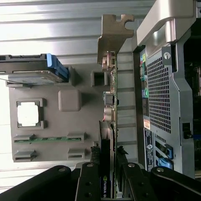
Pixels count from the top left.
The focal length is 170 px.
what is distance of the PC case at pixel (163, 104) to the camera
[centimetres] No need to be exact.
approximately 25 cm

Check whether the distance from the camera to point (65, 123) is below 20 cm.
no

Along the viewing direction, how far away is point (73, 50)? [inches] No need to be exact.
approximately 14 in

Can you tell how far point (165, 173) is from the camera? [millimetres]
approximately 96 mm

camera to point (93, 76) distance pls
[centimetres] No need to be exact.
approximately 32 cm

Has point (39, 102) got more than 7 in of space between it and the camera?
yes

